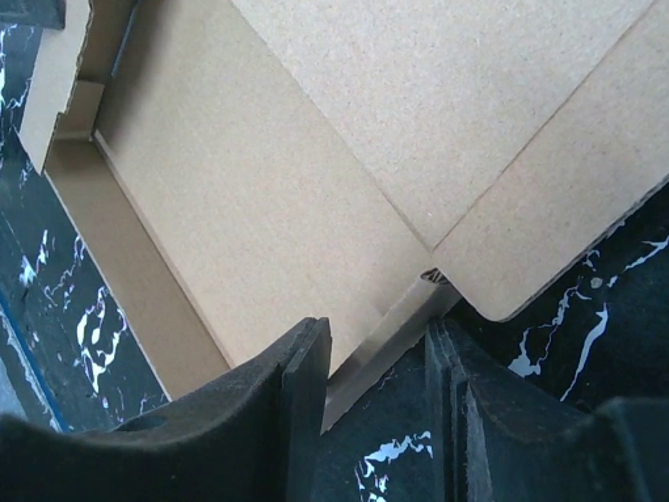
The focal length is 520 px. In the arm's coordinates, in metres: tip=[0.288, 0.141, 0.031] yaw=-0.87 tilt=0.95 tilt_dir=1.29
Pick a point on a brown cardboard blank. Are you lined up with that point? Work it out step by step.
Brown cardboard blank: at (180, 349)
Spot straight below the gripper: (377, 327)
Error right in the image ≈ -0.109 m
Error up in the image ≈ -0.027 m
Image right, in the arm's axes = (cos(yaw), sin(yaw)) = (cos(-0.87), sin(-0.87)) = (0.645, -0.764)
Image up, in the arm's axes = (-sin(yaw), cos(yaw)) = (0.764, 0.645)
Move = error right × image right + error up × image up = -0.109 × (0.645, -0.764) + (-0.027) × (0.764, 0.645) = (-0.091, 0.066) m
Goal = tip + move = (0.288, 0.141) + (-0.091, 0.066) = (0.197, 0.207) m
Distance to move = √((-0.091)² + 0.066²) = 0.112 m
Lined up (within 0.02 m)? 0.112 ≥ 0.02, so no
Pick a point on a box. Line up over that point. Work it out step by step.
Box: at (316, 127)
Spot straight below the gripper: (377, 327)
Error right in the image ≈ -0.037 m
Error up in the image ≈ 0.060 m
Image right, in the arm's axes = (cos(yaw), sin(yaw)) = (cos(-0.87), sin(-0.87)) = (0.645, -0.764)
Image up, in the arm's axes = (-sin(yaw), cos(yaw)) = (0.764, 0.645)
Move = error right × image right + error up × image up = -0.037 × (0.645, -0.764) + 0.060 × (0.764, 0.645) = (0.022, 0.067) m
Goal = tip + move = (0.288, 0.141) + (0.022, 0.067) = (0.310, 0.208) m
Distance to move = √(0.022² + 0.067²) = 0.071 m
Lined up before the move (within 0.02 m)? 0.071 ≥ 0.02, so no
